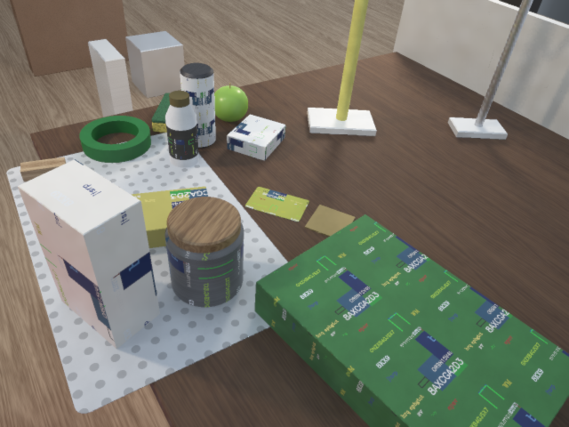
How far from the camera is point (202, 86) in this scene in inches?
28.35

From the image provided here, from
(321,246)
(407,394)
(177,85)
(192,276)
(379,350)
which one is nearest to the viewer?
(407,394)

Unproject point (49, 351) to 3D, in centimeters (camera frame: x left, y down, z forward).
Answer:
(70.5, 41.5, 137.6)

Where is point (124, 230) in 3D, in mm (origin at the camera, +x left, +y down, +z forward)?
(146, 16, 421)

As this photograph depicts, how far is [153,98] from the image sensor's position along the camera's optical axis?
102.75 inches

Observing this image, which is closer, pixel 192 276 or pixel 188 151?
pixel 192 276

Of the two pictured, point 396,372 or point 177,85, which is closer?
point 396,372

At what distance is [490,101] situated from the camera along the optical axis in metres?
0.86

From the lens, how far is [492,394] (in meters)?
0.43

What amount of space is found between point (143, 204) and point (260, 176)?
20.3 cm

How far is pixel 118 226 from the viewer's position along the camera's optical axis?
0.41 metres

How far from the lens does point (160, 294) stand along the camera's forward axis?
21.76 inches

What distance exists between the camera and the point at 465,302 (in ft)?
1.67

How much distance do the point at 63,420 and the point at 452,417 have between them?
3.830ft

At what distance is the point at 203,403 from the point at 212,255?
0.15m

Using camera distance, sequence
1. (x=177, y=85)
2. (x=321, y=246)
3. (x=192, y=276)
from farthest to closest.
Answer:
(x=177, y=85), (x=321, y=246), (x=192, y=276)

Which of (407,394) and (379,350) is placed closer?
(407,394)

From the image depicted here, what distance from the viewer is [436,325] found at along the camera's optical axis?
0.48 meters

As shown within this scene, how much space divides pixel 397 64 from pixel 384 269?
30.20 inches

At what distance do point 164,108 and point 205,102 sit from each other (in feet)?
0.46

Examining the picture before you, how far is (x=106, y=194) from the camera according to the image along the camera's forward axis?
0.42 meters

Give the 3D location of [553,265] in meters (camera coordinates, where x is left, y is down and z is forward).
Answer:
(-0.376, 0.073, 0.641)

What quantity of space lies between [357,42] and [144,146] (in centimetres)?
40.1
